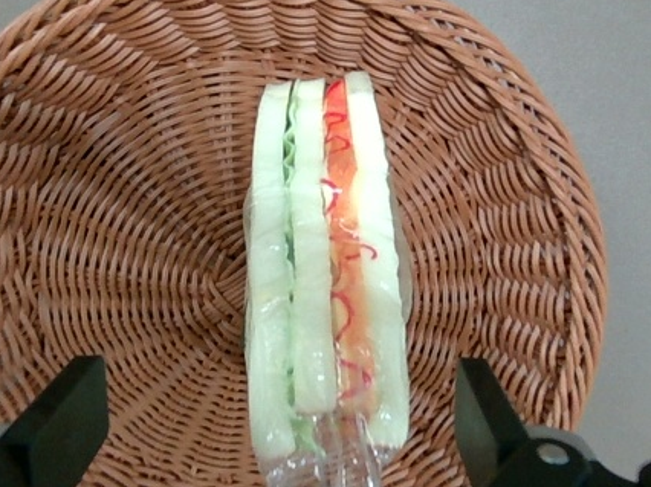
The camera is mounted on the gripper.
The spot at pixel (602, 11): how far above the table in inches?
0.0
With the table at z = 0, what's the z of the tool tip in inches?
5.2
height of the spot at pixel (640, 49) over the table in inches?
0.0
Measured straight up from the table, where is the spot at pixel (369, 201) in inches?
3.2
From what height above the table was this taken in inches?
11.3
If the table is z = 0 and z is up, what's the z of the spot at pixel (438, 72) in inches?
1.7
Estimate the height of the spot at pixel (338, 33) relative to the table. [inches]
1.4
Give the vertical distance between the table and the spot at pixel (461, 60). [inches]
2.4
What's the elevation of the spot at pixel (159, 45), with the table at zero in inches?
1.1
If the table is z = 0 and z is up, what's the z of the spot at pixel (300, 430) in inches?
5.2
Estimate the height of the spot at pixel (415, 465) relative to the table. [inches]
0.9
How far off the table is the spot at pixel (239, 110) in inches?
0.7
